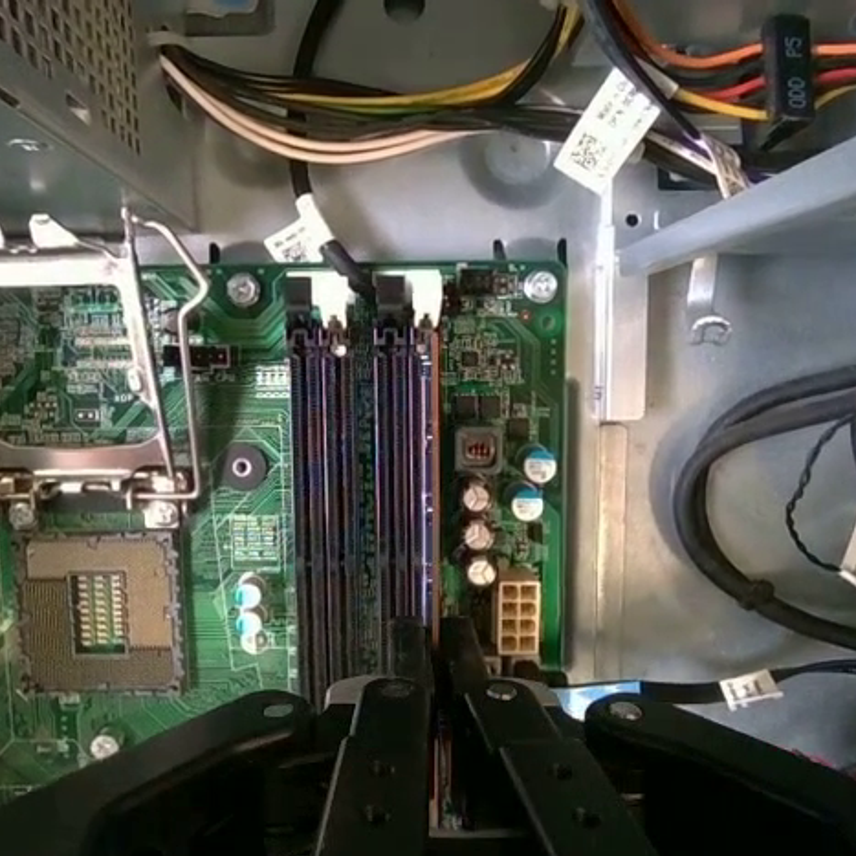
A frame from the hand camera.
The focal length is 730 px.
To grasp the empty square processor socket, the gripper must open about 40 mm.
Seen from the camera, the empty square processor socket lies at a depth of 184 mm.
